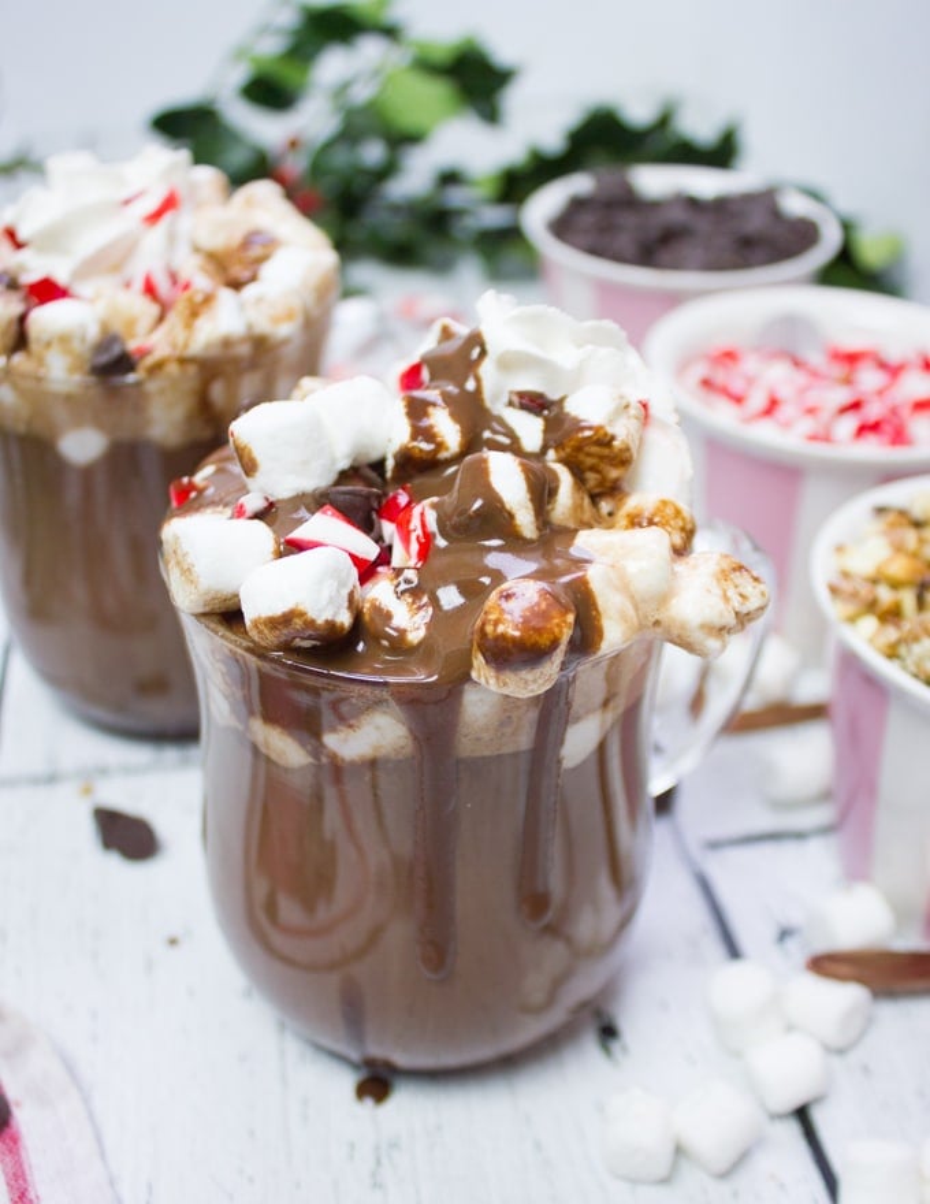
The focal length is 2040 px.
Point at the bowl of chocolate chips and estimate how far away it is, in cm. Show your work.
Pixel: (670, 237)
Edges: (534, 245), (840, 229)
Span in pixels = sqrt((840 - 534)^2 + (245 - 229)^2) = 306 px
Real span ≈ 8.8 cm
Distance from the camera = focal length * real span / span in pixels = 2040 * 8.8 / 306 = 58.7 cm
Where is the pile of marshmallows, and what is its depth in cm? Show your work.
Pixel: (503, 478)
Edges: (163, 527), (684, 494)
Span in pixels = sqrt((684 - 163)^2 + (527 - 494)^2) = 522 px
Real span ≈ 8.8 cm
Distance from the camera = focal length * real span / span in pixels = 2040 * 8.8 / 522 = 34.4 cm
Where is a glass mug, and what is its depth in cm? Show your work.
Pixel: (432, 840)
Edges: (211, 873), (724, 721)
Span in pixels = sqrt((724 - 211)^2 + (873 - 721)^2) = 535 px
Real span ≈ 9.4 cm
Distance from the camera = focal length * real span / span in pixels = 2040 * 9.4 / 535 = 35.8 cm
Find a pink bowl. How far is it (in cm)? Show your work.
Pixel: (659, 283)
Edges: (542, 262), (840, 229)
Span in pixels = sqrt((840 - 542)^2 + (262 - 229)^2) = 300 px
Real span ≈ 8.5 cm
Distance from the camera = focal length * real span / span in pixels = 2040 * 8.5 / 300 = 57.8 cm
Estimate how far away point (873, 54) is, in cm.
61.3
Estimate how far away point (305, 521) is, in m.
0.35
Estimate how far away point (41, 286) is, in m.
0.41
